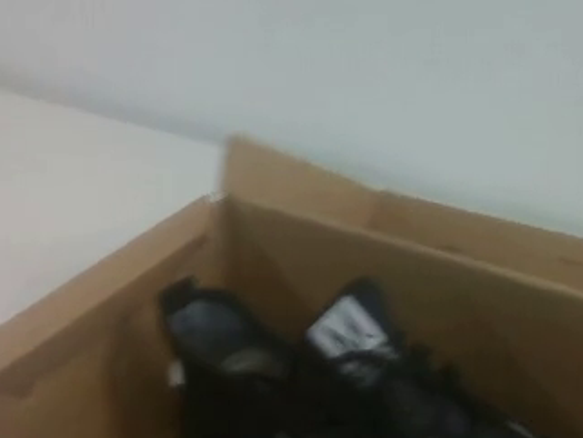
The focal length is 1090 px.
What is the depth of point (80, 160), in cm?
94.1
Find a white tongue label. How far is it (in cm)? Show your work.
Pixel: (346, 328)
Edge pixels: (328, 356), (369, 315)
Apparent size = sqrt((369 - 328)**2 + (356 - 315)**2) = 58 px
Physical size ~ 2.6 cm
Distance from the camera = focal length * physical size / apparent size = 1090 * 2.6 / 58 = 48.9 cm
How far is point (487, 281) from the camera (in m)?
0.559
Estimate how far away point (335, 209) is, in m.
0.737
